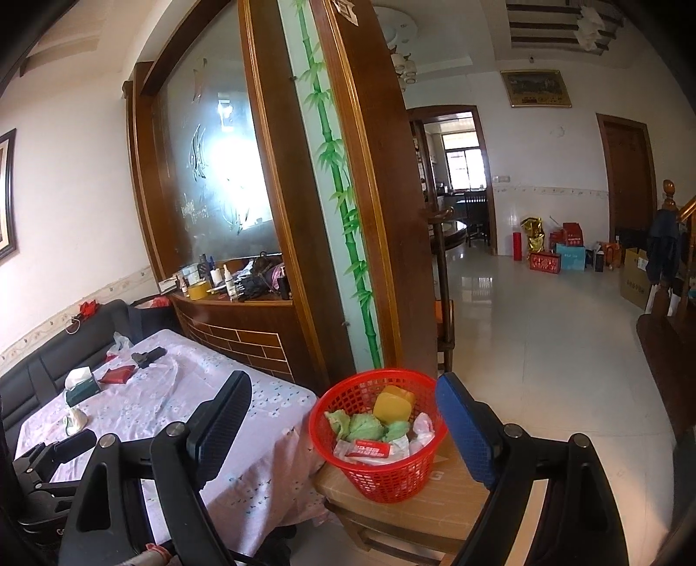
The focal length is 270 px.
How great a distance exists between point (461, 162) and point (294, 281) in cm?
457.6

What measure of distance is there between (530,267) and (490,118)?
220.1 cm

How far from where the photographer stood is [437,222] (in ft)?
2.475

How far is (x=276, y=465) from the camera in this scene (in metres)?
0.374

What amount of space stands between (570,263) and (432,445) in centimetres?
359.4

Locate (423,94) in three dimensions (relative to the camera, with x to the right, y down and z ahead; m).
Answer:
(1.249, -3.201, 3.078)

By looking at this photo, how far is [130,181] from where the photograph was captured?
1455 mm

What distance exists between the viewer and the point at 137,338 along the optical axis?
1.328 metres

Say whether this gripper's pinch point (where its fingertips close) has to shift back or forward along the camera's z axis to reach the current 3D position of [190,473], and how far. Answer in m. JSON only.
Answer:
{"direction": "back", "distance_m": 0.070}

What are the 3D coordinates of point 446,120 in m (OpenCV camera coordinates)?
(1.642, -2.868, 3.283)

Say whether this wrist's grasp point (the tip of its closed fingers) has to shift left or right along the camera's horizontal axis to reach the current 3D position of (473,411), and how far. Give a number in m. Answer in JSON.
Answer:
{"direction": "right", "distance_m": 0.047}

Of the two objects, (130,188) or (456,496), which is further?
(130,188)

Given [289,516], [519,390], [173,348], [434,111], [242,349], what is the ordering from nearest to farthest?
[289,516], [173,348], [242,349], [519,390], [434,111]

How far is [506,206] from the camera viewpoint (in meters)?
3.183

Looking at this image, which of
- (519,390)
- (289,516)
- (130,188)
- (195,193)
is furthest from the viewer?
(130,188)

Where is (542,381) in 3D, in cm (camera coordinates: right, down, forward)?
(122.7, 49.3, 125.6)

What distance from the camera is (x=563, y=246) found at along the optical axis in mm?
2484

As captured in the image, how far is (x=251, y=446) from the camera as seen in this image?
0.383m

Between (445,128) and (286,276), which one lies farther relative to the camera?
(445,128)

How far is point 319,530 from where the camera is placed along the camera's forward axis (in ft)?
1.994

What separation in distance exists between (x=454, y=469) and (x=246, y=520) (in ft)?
1.254

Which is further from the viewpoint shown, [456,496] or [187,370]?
[187,370]

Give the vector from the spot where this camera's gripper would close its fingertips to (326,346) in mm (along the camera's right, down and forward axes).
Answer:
(-53, 99, 665)

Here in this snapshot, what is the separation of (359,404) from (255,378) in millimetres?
252

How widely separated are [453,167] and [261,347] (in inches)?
183.75

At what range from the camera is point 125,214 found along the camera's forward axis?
1.486m

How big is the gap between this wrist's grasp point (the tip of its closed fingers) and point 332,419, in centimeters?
31.8
